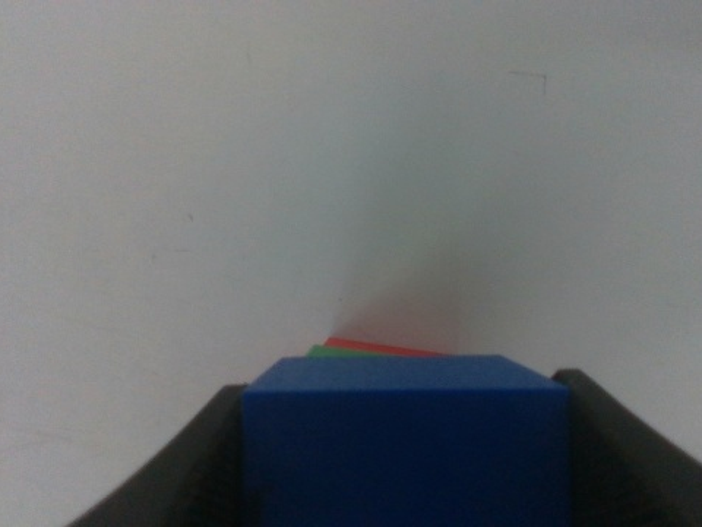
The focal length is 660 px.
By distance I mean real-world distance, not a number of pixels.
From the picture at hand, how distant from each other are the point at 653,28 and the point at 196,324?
0.212 meters

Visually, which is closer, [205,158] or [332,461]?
[332,461]

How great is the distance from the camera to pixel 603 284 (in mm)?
250

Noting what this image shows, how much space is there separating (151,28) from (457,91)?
12.1 centimetres

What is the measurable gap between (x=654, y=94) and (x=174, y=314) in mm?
205

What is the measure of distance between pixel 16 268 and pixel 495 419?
215mm

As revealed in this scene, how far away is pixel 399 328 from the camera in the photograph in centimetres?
25.1

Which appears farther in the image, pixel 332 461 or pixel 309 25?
pixel 309 25

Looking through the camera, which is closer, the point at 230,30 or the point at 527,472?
the point at 527,472

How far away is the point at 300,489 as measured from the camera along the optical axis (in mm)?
106

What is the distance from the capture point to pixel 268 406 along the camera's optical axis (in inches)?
4.22

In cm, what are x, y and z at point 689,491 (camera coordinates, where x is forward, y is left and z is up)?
(7.6, -4.0, -2.7)

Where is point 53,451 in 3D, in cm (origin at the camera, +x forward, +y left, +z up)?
(25.5, 11.0, -7.0)

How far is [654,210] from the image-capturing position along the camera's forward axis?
25.2cm

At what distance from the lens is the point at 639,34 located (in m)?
0.256

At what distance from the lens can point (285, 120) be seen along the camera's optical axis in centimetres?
25.9

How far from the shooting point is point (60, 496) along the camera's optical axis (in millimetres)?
254

